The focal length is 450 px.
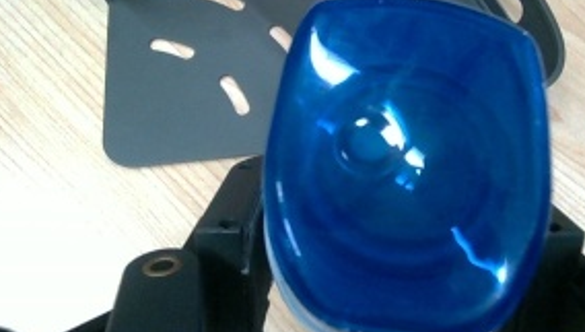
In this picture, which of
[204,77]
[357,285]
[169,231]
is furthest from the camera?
[204,77]

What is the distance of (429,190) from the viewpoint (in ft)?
0.227

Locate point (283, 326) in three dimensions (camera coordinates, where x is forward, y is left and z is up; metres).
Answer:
(0.199, 0.004, -0.072)

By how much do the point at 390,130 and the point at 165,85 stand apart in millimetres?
191

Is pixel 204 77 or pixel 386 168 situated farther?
pixel 204 77

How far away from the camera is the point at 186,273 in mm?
71

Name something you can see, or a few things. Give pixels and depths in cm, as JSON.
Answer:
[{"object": "blue cap", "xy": [408, 161], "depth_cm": 7.0}]

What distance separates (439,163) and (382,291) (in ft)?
0.072

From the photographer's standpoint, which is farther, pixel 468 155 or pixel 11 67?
pixel 11 67

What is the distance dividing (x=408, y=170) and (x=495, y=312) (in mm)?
25

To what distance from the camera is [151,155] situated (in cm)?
22.7

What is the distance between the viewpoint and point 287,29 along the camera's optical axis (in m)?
0.250

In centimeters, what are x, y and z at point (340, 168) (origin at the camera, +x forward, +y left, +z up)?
(7.1, -0.8, 0.0)

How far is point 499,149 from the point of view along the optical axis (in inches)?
2.72

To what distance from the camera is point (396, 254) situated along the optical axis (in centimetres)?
6.8

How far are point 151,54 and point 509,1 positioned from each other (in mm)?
198

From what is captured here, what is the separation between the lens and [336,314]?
0.066 m

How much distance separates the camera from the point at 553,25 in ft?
0.658
